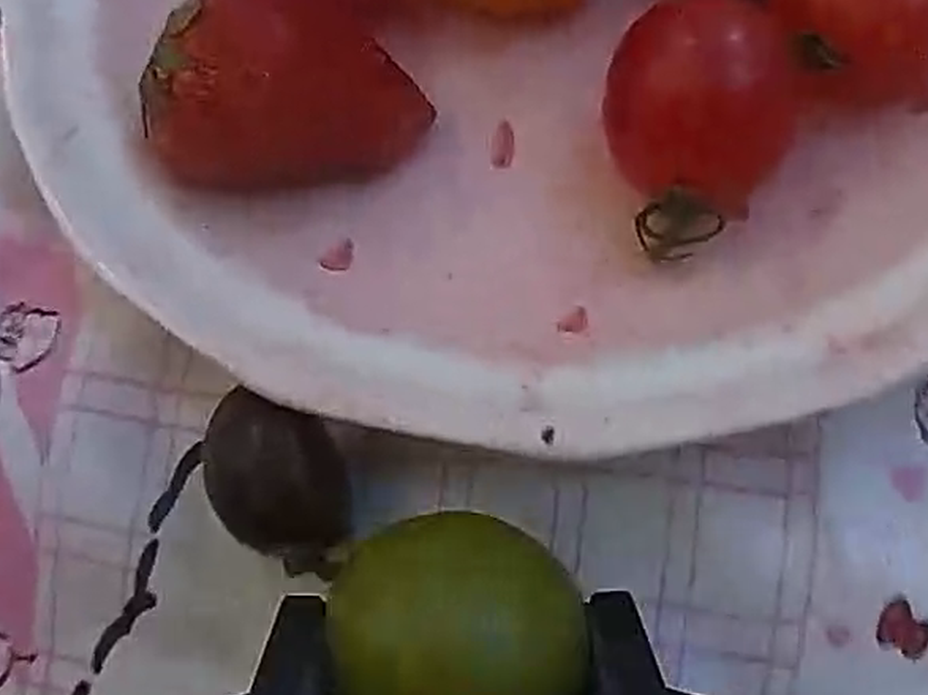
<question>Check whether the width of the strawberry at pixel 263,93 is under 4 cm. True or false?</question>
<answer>true</answer>
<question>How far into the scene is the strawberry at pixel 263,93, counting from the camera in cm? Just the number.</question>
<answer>13.7</answer>
